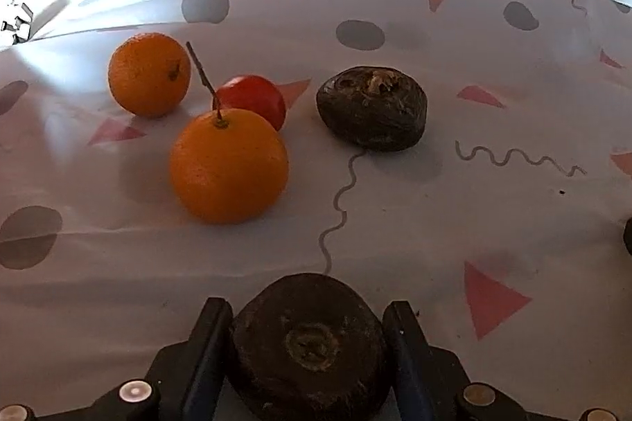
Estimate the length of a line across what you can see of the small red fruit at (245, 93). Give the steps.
Physical size ≈ 2.8 cm
Endpoints: (223, 85), (286, 110)
Apparent size = √((286 - 223)² + (110 - 85)²) = 68 px
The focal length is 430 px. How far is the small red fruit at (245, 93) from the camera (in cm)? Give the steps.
Distance from the camera = focal length × physical size / apparent size = 430 × 2.8 / 68 = 17.7 cm
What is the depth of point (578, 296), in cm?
12.9
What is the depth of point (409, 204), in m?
0.158
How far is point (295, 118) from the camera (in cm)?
19.1
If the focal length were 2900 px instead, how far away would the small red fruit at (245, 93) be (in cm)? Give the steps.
Distance from the camera = focal length × physical size / apparent size = 2900 × 2.8 / 68 = 119.4 cm
